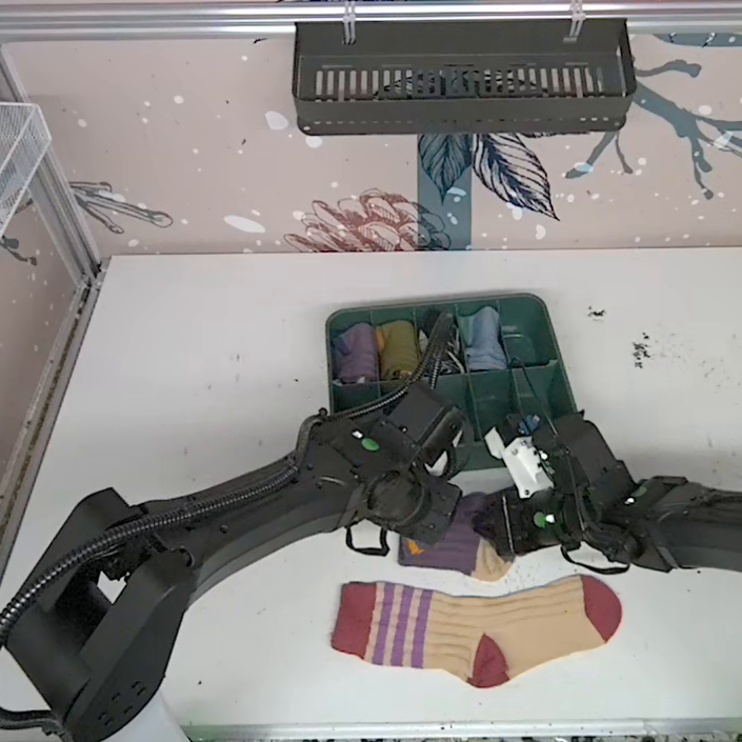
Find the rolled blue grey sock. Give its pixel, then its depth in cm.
(485, 351), 102.1 cm
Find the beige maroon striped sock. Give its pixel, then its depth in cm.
(484, 638), 84.1 cm
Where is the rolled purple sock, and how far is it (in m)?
(361, 349), 1.023 m
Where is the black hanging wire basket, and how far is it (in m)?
(436, 83), 1.074 m
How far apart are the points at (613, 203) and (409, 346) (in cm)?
42.3
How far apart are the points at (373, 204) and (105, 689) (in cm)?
86.5
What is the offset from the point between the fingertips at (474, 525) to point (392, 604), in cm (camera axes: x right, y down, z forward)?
-9.6, 8.1, -3.4
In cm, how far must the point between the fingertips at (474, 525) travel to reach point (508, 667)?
15.7
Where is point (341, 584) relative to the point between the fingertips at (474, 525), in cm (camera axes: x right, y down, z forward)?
-15.5, 6.3, -2.0
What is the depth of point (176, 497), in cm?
50.8
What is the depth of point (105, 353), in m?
1.126
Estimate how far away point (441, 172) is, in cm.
115.7
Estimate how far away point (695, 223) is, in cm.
122.3
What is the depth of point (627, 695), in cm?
82.6
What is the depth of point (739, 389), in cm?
107.2
